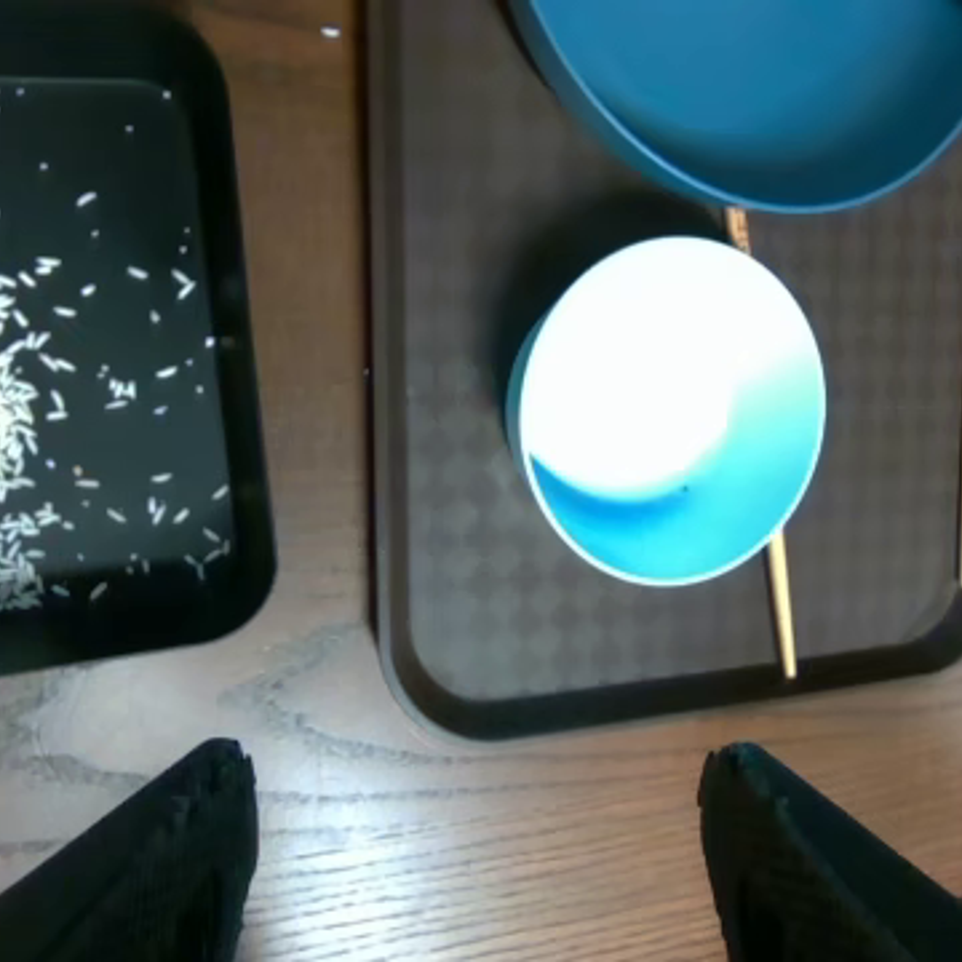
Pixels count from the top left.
[request] In the picture, would the black tray at pixel x=92, y=57 be moved right or left to get to the thin wooden chopstick at pixel x=776, y=586? Return JSON.
[reply] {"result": "right"}
[request] Would 10 cm of travel straight ahead put the fingertips further forward than the thin wooden chopstick at pixel x=776, y=586? Return JSON.
[reply] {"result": false}
[request] Should the black tray at pixel x=92, y=57 go down or up in the frame in order to reach the thin wooden chopstick at pixel x=776, y=586? Return JSON.
[reply] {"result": "down"}
